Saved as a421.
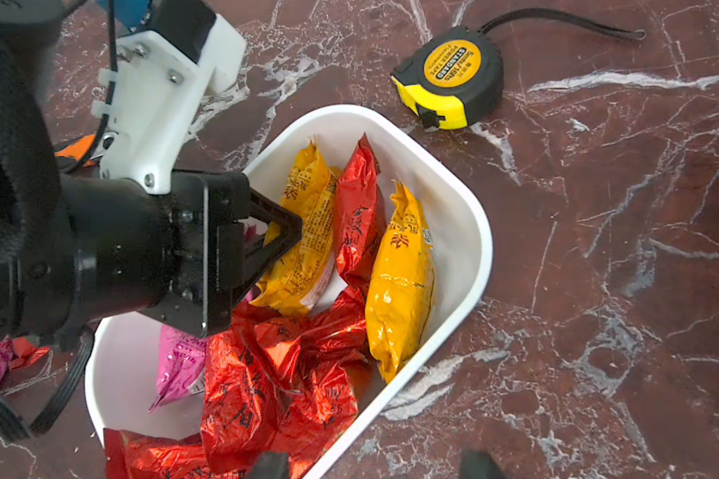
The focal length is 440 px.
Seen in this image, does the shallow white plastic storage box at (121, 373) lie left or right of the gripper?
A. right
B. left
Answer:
B. left
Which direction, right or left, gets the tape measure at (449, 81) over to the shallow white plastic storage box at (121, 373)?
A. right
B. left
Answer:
B. left
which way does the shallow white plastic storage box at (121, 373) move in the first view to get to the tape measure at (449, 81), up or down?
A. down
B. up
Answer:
B. up
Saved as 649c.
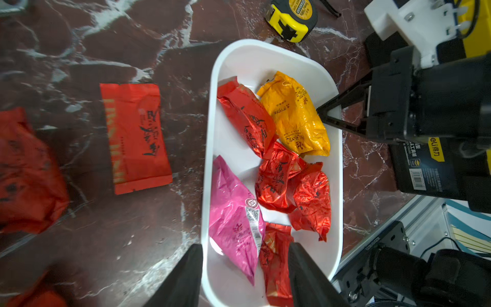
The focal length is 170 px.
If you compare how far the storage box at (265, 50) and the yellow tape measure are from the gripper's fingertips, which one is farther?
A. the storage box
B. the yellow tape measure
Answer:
B. the yellow tape measure
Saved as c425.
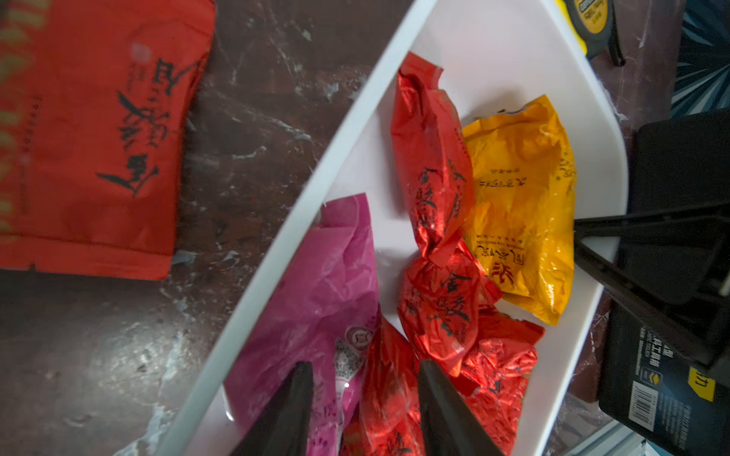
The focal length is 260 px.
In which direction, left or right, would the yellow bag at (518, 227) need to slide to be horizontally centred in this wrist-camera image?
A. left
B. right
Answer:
A. left
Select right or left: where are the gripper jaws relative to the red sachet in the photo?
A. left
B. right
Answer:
A. left
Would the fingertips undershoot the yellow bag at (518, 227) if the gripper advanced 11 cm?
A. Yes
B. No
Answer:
B. No
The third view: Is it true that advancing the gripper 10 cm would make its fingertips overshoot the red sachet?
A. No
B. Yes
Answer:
B. Yes
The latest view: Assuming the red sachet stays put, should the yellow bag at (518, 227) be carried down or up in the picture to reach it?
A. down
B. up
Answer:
B. up
